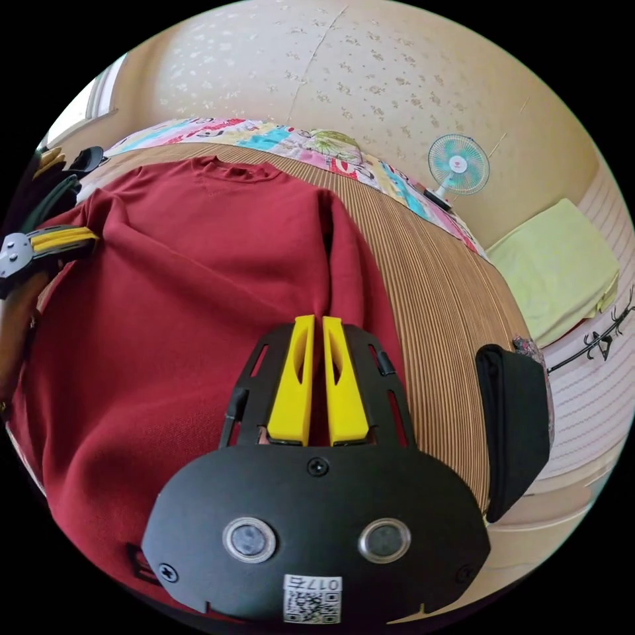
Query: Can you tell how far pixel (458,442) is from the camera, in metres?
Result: Depth: 0.226 metres.
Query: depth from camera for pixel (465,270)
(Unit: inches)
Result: It's about 22.7 inches away.
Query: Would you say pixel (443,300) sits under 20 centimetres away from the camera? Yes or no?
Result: no
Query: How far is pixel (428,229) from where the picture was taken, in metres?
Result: Looks like 0.636 metres.
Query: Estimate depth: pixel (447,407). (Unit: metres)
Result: It's about 0.252 metres away.
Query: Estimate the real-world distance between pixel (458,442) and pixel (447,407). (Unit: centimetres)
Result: Just about 7.2 centimetres.
